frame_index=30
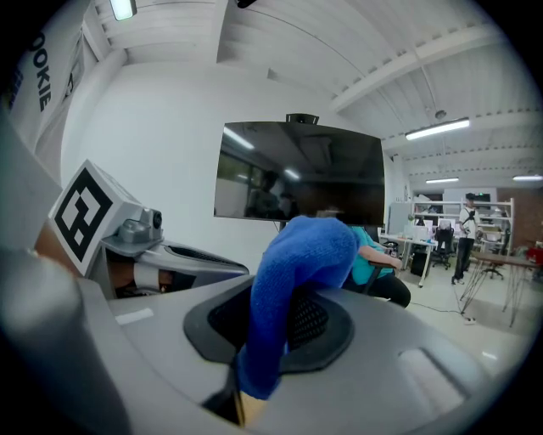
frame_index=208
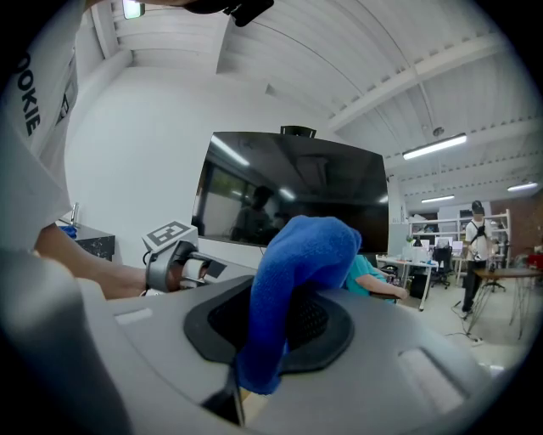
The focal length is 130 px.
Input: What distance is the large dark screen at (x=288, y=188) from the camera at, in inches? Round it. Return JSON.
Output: {"answer_in": 28}
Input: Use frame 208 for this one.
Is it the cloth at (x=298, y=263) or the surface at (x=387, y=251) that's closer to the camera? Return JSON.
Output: {"answer": "cloth at (x=298, y=263)"}
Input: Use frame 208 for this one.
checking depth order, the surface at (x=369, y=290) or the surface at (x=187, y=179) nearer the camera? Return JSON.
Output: {"answer": "surface at (x=369, y=290)"}
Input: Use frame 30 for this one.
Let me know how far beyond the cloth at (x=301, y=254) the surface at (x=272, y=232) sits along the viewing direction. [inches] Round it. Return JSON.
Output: {"answer_in": 47}
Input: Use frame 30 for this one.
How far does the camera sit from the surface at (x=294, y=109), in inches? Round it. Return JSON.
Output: {"answer_in": 57}
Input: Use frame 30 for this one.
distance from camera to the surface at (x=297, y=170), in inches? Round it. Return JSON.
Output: {"answer_in": 32}
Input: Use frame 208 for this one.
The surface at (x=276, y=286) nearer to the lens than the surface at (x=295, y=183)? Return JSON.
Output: {"answer": true}
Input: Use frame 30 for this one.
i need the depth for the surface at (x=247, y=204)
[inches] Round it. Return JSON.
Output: {"answer_in": 32}
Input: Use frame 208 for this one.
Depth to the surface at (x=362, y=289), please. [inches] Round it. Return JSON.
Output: {"answer_in": 30}
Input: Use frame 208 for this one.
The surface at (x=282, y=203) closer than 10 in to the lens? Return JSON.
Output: {"answer": false}
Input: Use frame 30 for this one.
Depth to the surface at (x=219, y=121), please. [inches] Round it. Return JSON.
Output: {"answer_in": 46}
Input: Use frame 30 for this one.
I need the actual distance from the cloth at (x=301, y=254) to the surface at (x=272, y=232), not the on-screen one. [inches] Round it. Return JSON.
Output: {"answer_in": 48}
